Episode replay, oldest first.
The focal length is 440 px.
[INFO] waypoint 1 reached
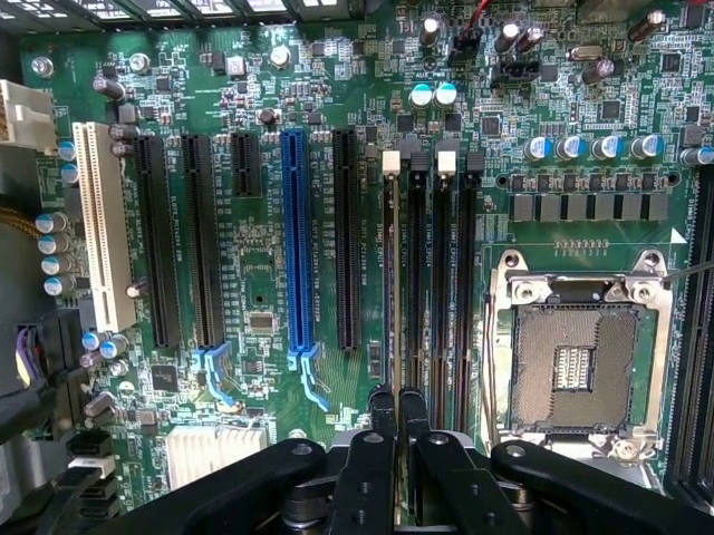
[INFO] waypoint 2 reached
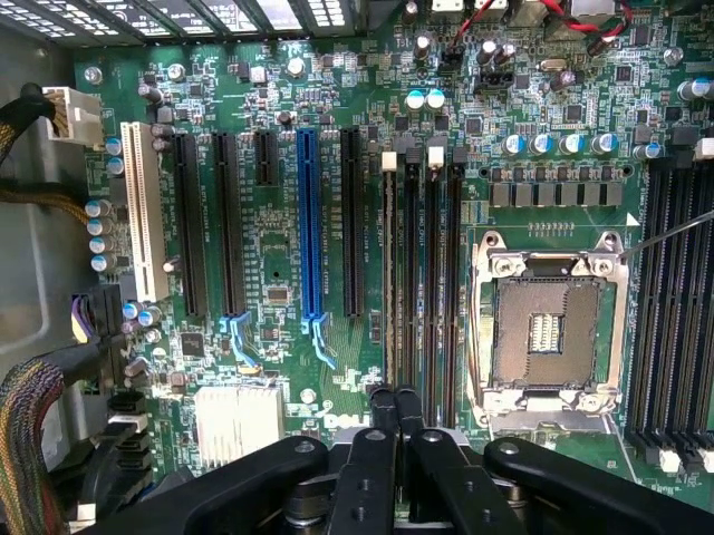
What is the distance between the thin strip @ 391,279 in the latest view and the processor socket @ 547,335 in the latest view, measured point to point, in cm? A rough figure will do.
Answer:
Approx. 8 cm.
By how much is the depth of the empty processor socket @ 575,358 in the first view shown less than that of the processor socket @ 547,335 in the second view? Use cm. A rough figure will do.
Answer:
3 cm.
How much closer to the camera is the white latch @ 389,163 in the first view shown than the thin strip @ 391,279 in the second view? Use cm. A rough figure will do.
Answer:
5 cm.
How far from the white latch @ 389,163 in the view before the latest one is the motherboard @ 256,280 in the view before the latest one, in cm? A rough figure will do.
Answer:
Approx. 8 cm.
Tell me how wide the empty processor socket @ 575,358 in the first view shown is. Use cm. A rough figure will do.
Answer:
Approx. 5 cm.
